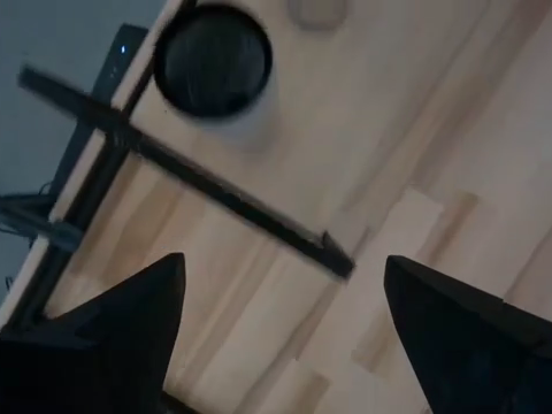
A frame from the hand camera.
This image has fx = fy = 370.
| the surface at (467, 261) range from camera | 364 millimetres |
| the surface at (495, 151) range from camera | 358 millimetres |
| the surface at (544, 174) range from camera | 358 millimetres |
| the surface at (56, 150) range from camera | 1235 millimetres |
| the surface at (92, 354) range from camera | 53 millimetres |
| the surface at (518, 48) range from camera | 353 millimetres |
